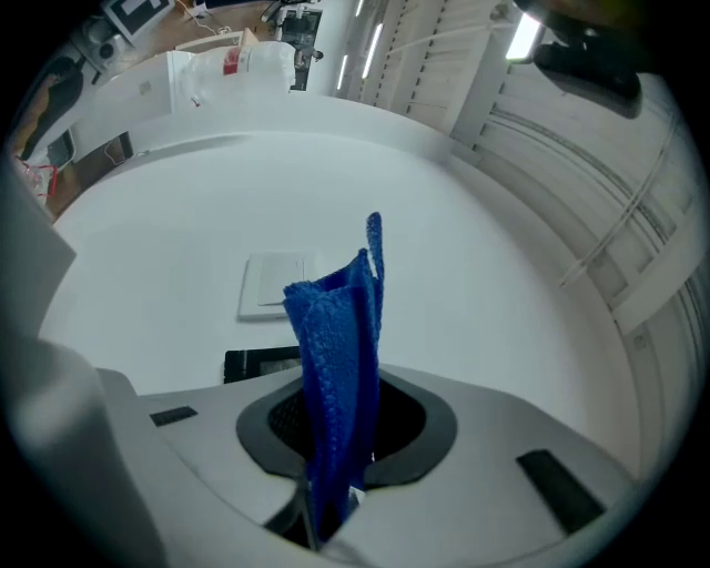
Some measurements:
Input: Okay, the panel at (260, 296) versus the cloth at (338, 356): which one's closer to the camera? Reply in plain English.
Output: The cloth is closer to the camera.
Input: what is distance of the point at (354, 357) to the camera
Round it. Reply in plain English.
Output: Roughly 7 centimetres from the viewpoint.
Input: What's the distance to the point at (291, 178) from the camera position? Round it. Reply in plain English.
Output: 37 centimetres, roughly.
